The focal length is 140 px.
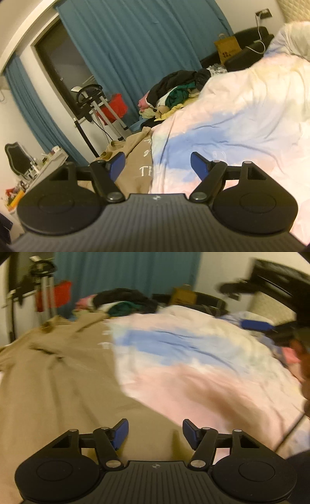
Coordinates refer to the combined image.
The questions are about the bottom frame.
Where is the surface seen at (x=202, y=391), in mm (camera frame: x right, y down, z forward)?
(96, 7, 297)

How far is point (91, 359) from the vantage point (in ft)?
1.039

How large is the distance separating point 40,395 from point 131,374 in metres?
0.201

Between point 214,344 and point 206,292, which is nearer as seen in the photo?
point 214,344

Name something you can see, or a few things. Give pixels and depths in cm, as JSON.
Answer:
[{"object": "duvet", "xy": [194, 372], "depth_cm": 34.8}, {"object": "garment", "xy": [48, 388], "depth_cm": 22.2}]

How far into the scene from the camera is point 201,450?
0.238 feet

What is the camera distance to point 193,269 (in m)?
1.481

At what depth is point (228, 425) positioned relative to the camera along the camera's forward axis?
23.6 cm

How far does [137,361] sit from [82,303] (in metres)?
1.143

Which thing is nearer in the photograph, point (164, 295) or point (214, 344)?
point (214, 344)

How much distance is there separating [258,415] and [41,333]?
27.95 inches

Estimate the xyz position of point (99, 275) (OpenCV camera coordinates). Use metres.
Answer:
(-0.595, -1.172, 1.084)

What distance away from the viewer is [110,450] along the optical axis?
73 millimetres

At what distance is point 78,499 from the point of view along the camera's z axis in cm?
3.6

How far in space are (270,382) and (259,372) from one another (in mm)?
59

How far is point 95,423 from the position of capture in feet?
0.603

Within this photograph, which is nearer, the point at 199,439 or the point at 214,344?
the point at 199,439

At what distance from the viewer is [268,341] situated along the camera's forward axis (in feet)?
2.076
